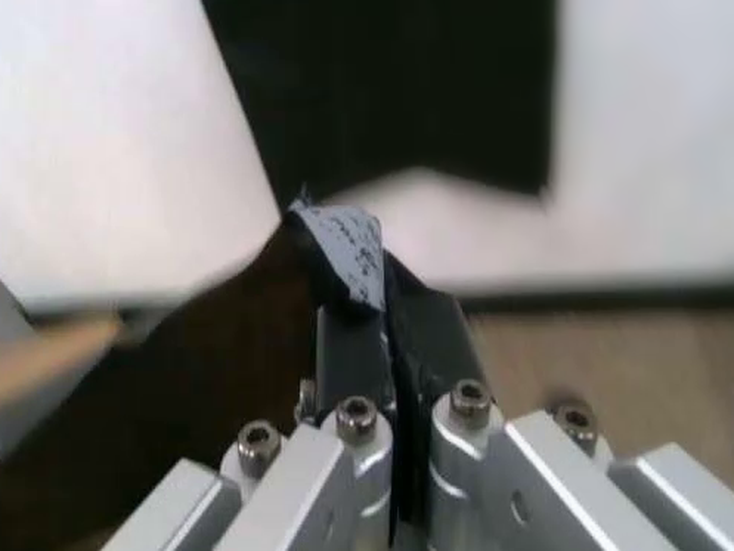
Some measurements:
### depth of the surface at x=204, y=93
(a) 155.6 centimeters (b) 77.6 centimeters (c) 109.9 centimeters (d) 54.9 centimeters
(d)

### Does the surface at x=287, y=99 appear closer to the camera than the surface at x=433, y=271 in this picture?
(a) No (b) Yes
(b)

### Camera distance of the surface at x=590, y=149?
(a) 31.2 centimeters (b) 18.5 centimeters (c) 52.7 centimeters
(c)

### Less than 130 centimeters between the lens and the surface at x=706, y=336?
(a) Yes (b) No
(a)

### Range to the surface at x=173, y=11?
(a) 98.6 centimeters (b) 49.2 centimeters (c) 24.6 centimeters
(b)

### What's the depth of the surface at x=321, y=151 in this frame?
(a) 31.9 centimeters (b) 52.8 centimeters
(b)

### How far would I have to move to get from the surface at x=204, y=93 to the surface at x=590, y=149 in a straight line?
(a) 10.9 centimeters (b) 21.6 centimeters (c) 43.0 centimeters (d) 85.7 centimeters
(c)

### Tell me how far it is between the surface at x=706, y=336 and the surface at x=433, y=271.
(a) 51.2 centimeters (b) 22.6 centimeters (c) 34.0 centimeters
(c)

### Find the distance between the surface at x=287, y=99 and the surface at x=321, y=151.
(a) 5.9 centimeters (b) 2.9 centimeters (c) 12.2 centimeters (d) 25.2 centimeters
(a)

